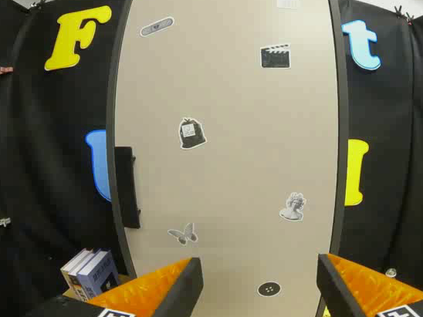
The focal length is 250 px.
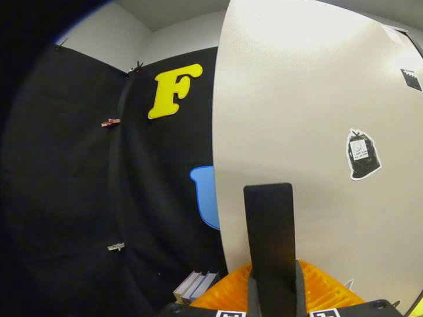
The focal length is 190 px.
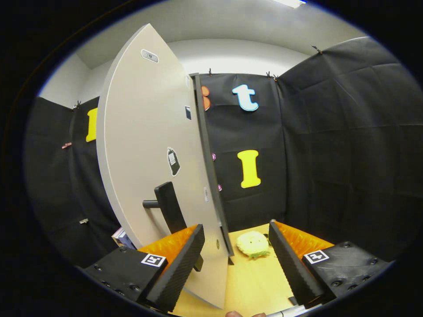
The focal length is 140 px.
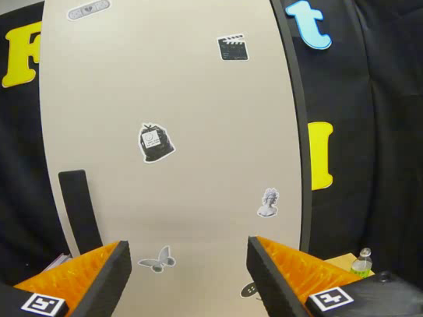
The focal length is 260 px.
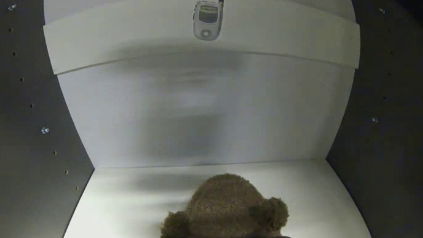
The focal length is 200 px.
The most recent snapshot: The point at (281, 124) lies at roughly 22.8 cm from the camera.
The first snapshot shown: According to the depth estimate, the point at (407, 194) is 75.2 cm from the camera.
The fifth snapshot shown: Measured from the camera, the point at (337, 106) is 22.1 cm away.
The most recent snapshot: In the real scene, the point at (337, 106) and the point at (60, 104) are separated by 32.2 cm, point to point.
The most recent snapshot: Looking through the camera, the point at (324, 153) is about 25.7 cm away.
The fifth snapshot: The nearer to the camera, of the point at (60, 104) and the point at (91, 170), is the point at (60, 104).
